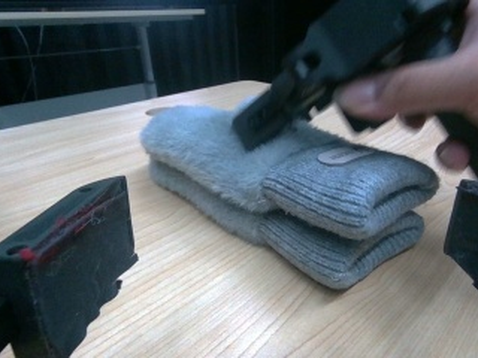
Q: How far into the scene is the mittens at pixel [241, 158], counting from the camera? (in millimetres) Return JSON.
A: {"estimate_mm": 199}
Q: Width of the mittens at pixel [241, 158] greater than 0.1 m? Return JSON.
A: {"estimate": false}
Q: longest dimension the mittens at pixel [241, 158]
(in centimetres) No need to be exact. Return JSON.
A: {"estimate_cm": 20}
